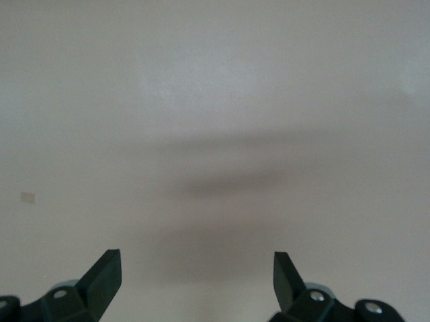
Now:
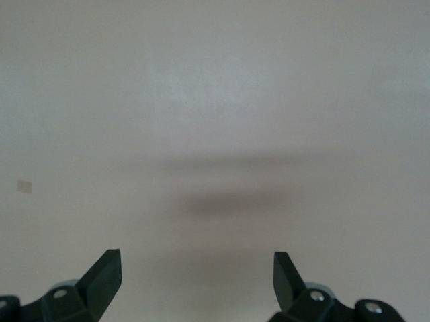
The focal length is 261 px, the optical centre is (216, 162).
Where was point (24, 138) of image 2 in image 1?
[24, 152]
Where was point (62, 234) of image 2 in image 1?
[66, 240]
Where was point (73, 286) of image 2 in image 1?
on the gripper
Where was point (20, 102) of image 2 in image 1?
[18, 118]
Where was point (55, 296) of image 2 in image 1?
on the gripper
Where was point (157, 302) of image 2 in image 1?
[159, 298]
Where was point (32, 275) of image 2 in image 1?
[40, 279]
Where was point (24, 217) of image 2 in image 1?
[29, 225]
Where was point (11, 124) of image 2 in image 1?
[10, 139]
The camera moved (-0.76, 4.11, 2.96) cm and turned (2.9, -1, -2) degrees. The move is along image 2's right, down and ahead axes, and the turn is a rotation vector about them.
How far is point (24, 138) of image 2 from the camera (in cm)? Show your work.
Match in image 1: (24, 152)
Lens distortion: small
Corrected for the turn = (24, 152) rotated by (-2.9, 1, 2) degrees = (31, 159)
Disparity in y = 159 - 138 = 21 px
Pixels from centre = 159 - 162 = -3 px
Depth = (focal length · move down - pixels from centre · move ahead) / disparity = (261 · 4.11 - (-3) · 2.96) / 21 = (1072.71 - (-8.88)) / 21 = 1081.59 / 21 = 51.5 cm
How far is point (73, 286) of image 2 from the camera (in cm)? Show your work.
Match in image 1: it moves with the camera, so can't triangulate
Depth ≈ 11.3 cm
